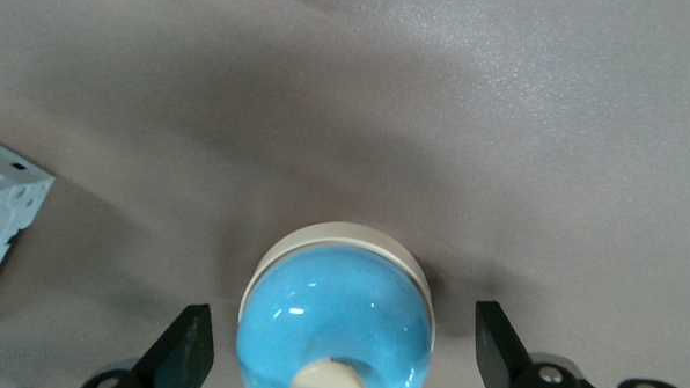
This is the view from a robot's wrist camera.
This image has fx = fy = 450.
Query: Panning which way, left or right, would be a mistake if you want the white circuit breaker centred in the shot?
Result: right
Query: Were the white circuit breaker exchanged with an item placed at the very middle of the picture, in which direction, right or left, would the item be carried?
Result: left
